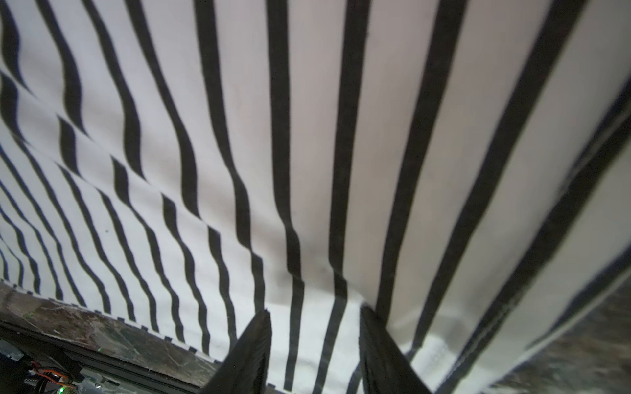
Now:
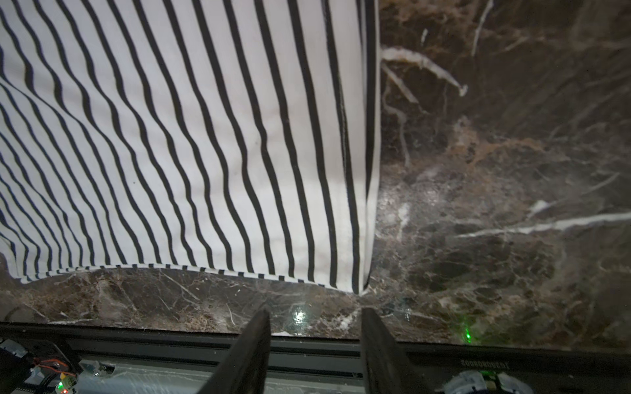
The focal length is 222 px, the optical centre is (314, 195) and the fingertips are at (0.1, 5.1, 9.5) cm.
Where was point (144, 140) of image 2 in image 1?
[120, 192]
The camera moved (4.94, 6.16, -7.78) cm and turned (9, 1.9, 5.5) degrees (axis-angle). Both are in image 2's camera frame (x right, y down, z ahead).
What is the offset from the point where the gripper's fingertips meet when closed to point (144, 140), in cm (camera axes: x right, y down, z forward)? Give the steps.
Same point in image 1: (120, 192)
Lens distortion: small
Without the rotation = (120, 192) rotated by (-9, -1.9, -5.5) degrees = (105, 248)
Parallax in y = 248 - 140 = 108 px
Pixels from centre = 248 - 195 = 53 px
Depth = (focal length * move down - pixels from centre * move ahead) / parallax = (222 * 6.16 - 53 * (-7.78)) / 108 = (1367.52 - (-412.34)) / 108 = 1779.86 / 108 = 16.5 cm
Right of the camera: about -12.7 cm
Down from the camera: about -3.8 cm
Offset = (right, down, depth) - fingertips = (-12.7, -3.8, 16.5) - (0.1, 5.1, 9.5) = (-12.8, -8.9, 7.0) cm
Between the fingers? no
